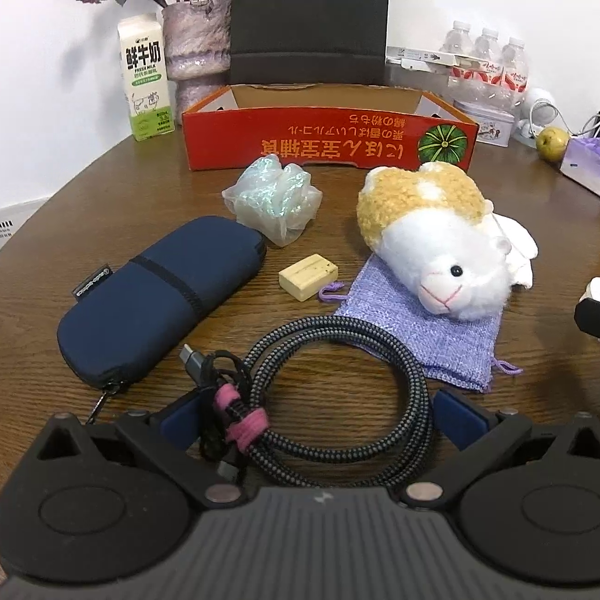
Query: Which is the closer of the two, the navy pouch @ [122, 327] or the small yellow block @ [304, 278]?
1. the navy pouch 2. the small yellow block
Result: 1. the navy pouch
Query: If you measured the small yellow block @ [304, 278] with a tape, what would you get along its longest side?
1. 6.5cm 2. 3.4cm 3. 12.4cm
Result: 2. 3.4cm
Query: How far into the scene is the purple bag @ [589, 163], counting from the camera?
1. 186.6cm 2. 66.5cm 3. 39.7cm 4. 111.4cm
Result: 3. 39.7cm
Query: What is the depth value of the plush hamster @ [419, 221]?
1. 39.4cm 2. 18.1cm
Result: 2. 18.1cm
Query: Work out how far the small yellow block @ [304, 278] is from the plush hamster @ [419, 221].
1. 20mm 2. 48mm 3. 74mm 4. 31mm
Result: 3. 74mm
